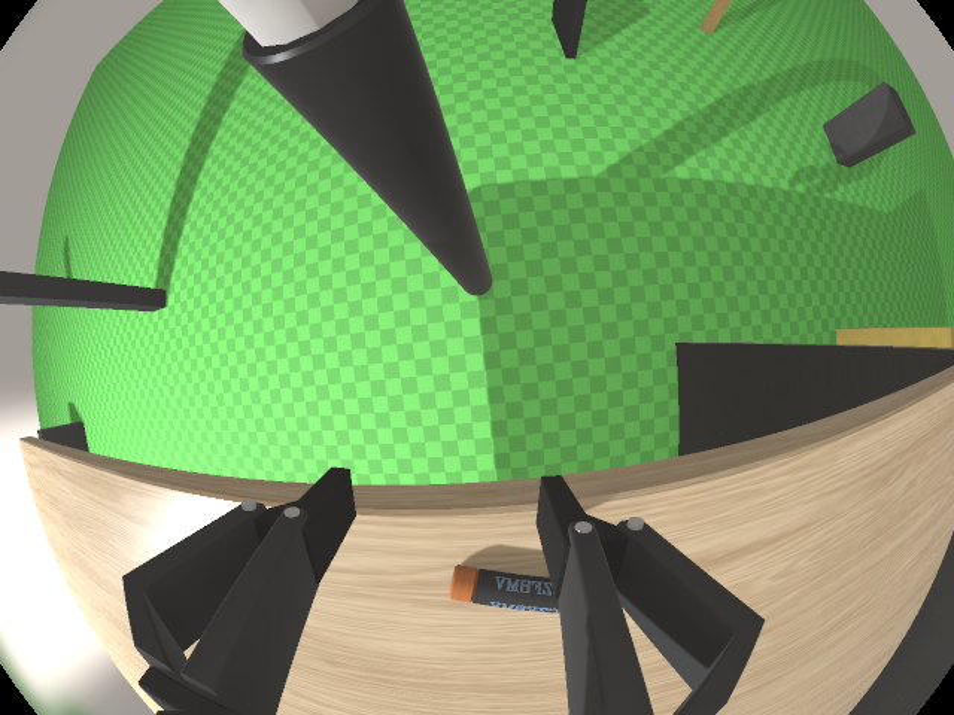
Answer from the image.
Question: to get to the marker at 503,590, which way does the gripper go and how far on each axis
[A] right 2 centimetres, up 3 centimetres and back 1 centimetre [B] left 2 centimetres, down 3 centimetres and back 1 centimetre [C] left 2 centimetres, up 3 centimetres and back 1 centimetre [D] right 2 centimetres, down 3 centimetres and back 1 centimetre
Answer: D

